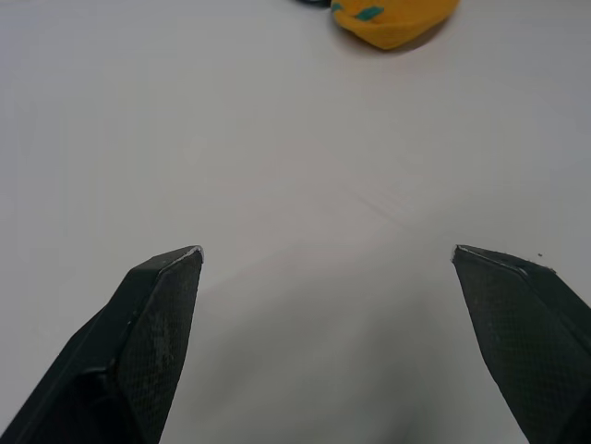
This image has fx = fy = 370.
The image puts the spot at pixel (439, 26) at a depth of 23.8 centimeters.
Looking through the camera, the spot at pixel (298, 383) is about 11.5 centimeters away.
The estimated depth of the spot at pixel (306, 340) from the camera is 12.6 centimeters.
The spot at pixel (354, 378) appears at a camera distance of 11.8 centimeters.
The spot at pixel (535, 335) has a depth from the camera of 6.7 centimeters.
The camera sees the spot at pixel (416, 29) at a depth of 22.6 centimeters.
